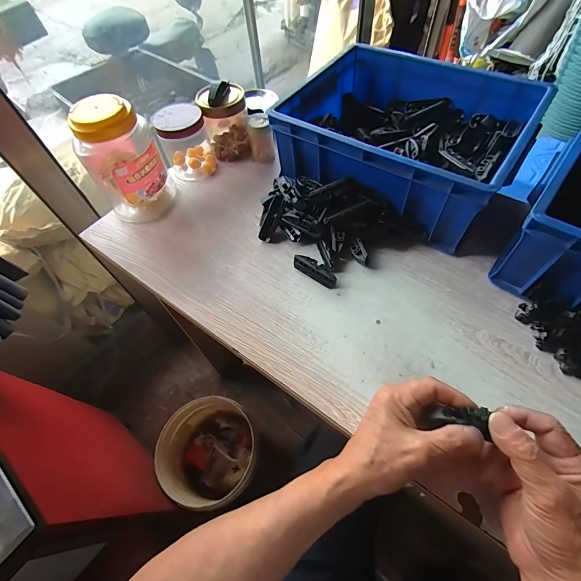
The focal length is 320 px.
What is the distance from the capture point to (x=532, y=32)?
122.5 centimetres

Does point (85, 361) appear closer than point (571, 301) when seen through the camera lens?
No

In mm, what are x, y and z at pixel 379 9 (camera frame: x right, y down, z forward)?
(425, -1342, 1512)

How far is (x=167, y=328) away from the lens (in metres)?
1.17

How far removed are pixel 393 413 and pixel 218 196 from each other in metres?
0.47

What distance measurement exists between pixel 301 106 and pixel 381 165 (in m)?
0.20

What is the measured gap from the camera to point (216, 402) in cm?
91.4

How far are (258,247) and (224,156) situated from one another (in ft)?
0.80

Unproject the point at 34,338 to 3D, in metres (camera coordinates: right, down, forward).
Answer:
(-0.786, 0.147, 0.973)

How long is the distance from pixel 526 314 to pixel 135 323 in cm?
129.7

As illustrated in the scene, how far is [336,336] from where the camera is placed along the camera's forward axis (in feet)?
1.36

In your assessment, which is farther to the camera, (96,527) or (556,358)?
(96,527)

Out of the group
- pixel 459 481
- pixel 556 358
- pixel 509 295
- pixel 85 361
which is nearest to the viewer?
pixel 459 481

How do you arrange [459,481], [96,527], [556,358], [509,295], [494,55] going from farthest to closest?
[494,55] → [96,527] → [509,295] → [556,358] → [459,481]

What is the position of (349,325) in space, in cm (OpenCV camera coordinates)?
(7.8, 4.6, 42.2)

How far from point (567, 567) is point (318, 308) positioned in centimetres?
31.5

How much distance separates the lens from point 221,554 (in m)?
0.28

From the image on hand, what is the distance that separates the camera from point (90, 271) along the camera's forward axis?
1.08m

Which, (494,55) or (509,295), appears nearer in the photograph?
(509,295)

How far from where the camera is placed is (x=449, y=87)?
527mm

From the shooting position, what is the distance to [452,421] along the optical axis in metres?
0.29

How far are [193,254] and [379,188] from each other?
0.30m

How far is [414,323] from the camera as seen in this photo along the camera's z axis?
416 millimetres
